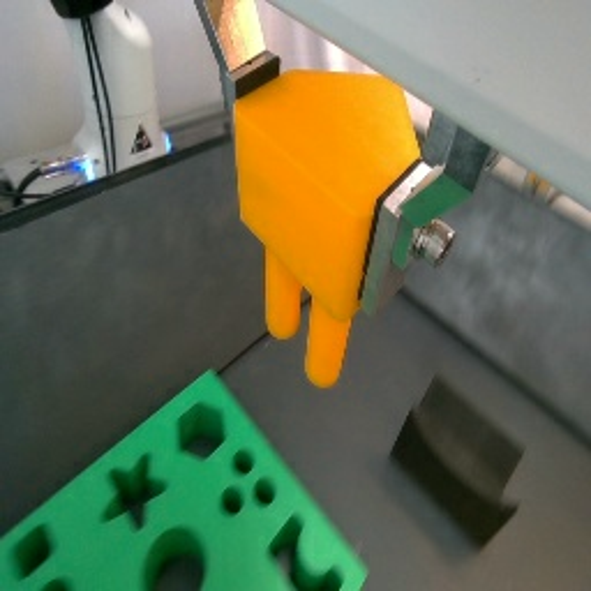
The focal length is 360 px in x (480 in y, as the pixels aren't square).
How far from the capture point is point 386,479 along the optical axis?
429 millimetres

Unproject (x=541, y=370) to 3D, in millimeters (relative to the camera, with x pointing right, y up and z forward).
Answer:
(372, -80, 527)

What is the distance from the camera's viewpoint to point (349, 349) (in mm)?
540

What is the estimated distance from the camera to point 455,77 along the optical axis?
68 millimetres

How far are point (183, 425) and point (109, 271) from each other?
0.153 metres

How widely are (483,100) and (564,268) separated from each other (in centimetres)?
60.4

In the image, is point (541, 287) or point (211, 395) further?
point (541, 287)

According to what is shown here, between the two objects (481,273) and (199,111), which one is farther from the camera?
(199,111)

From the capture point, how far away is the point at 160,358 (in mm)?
430

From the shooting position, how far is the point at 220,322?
18.99 inches

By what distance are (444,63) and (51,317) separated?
0.404m

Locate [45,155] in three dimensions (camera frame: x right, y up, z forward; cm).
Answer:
(-54.0, 23.7, 79.3)

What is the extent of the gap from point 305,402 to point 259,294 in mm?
134

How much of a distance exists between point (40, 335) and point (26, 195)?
1.324 feet

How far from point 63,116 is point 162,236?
59.0cm

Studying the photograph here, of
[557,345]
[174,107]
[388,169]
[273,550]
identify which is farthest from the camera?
[174,107]

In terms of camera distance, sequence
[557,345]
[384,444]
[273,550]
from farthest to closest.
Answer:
[557,345] → [384,444] → [273,550]

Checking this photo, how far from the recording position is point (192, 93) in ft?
3.375

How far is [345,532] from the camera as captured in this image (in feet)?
1.271

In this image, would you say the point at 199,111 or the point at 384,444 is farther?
the point at 199,111

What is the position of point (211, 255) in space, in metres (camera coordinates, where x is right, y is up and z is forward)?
(-0.102, 0.043, 0.479)

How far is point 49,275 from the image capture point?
366 mm

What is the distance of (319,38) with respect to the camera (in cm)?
87.2
